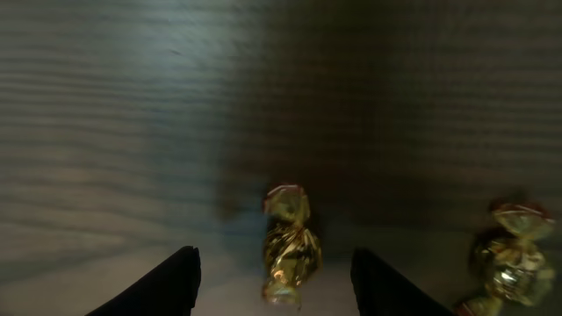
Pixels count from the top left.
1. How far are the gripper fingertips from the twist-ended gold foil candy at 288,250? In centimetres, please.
0.6cm.
